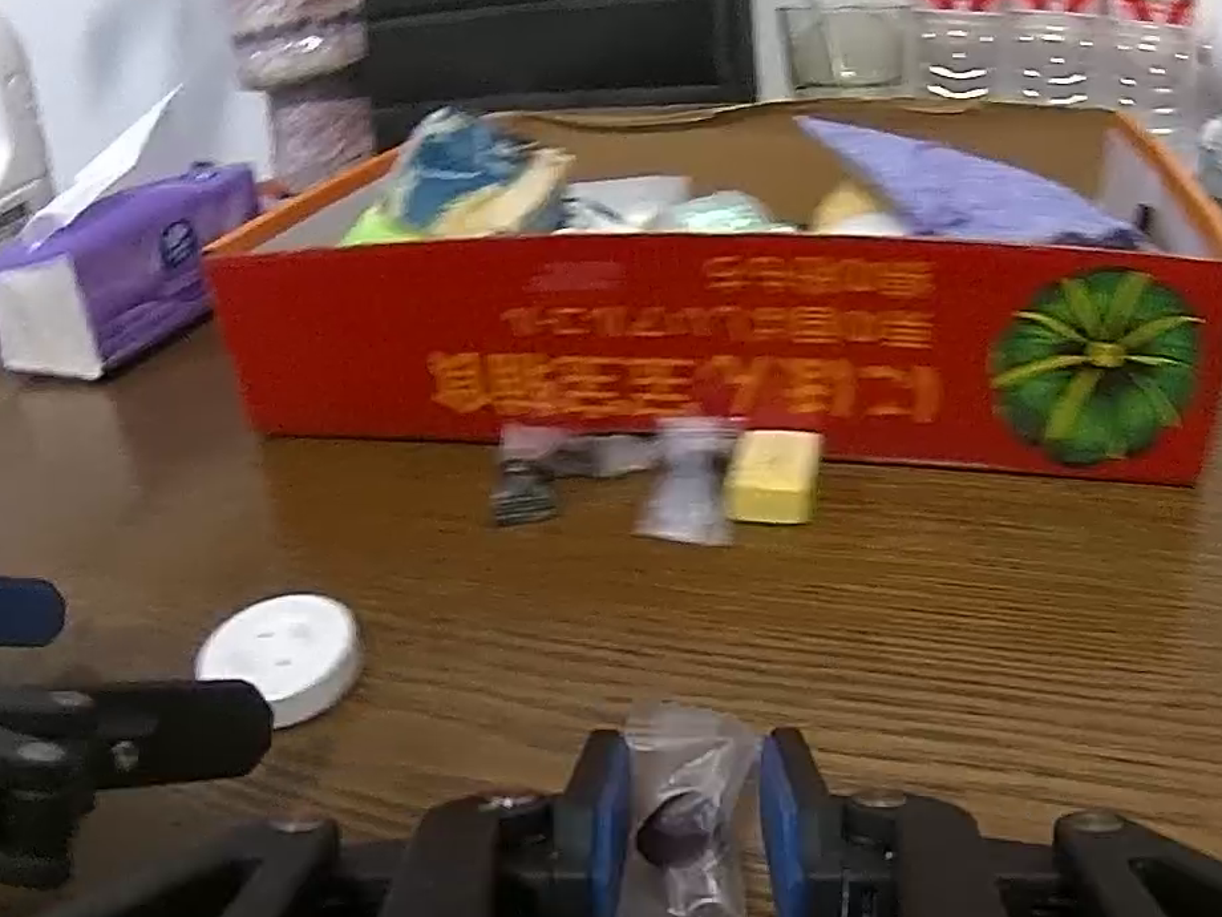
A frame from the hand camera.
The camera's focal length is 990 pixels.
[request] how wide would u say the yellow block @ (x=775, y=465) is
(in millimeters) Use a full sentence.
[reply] A gripper closing on the yellow block @ (x=775, y=465) needs an opening of about 24 mm.
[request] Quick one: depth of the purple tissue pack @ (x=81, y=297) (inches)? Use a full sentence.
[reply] The z-distance from the camera to the purple tissue pack @ (x=81, y=297) is 15.3 in.
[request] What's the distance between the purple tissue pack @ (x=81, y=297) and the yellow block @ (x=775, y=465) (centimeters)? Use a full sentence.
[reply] The real-world distance between the purple tissue pack @ (x=81, y=297) and the yellow block @ (x=775, y=465) is approximately 34.1 cm.
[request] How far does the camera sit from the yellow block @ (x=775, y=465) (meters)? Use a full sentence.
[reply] The camera sees the yellow block @ (x=775, y=465) at a depth of 0.271 m.
